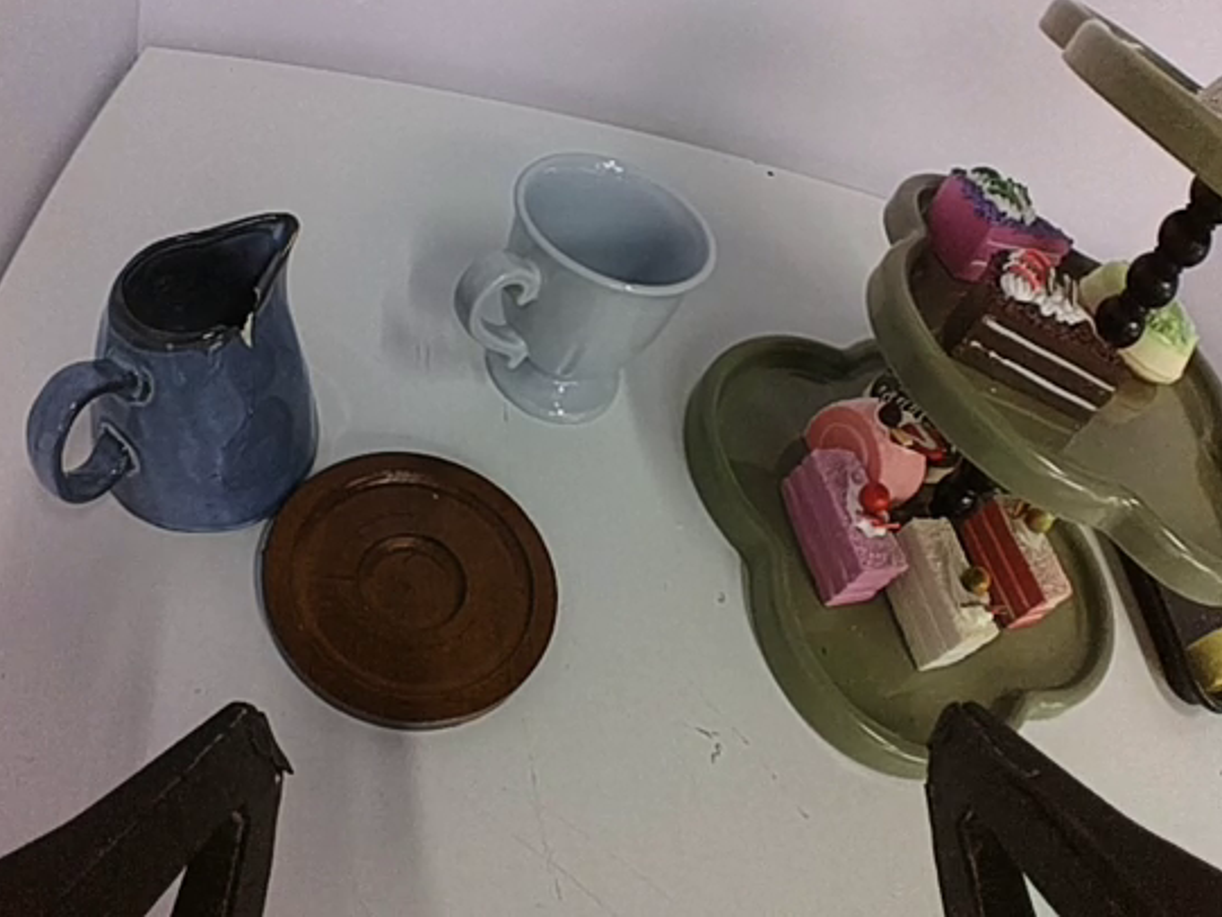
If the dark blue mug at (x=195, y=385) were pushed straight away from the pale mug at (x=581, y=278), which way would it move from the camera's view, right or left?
Left.
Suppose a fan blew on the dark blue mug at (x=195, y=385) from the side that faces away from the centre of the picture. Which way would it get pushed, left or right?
Right.
